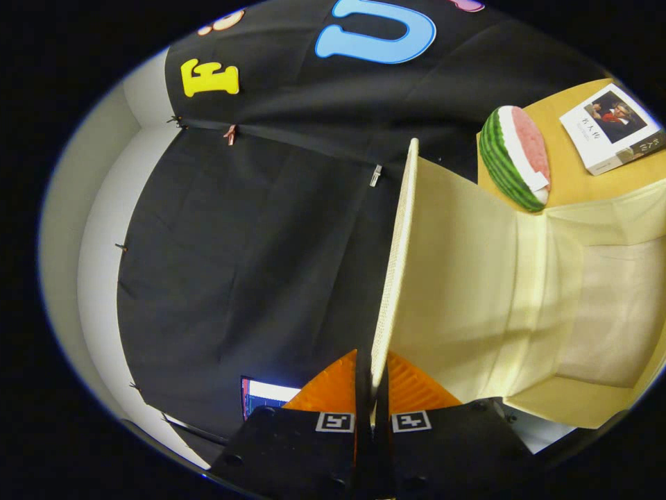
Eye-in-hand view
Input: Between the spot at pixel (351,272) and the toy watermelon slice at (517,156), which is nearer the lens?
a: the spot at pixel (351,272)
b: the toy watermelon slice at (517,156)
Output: b
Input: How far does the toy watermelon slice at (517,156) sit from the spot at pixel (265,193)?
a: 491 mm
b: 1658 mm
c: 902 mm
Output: c
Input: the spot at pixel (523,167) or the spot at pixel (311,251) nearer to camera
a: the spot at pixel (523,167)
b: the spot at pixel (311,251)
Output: a
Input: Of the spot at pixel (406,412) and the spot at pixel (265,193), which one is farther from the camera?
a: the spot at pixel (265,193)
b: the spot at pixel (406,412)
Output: a
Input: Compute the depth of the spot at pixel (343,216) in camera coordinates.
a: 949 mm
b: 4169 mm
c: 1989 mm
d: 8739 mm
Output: a
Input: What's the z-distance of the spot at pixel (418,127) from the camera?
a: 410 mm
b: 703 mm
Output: b
